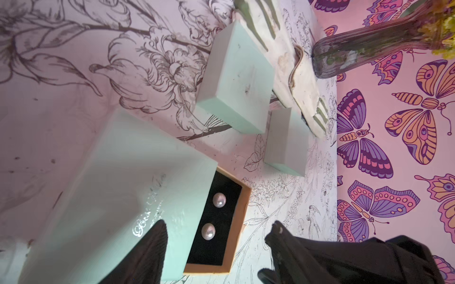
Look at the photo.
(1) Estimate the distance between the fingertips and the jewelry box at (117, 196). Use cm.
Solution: 6.4 centimeters.
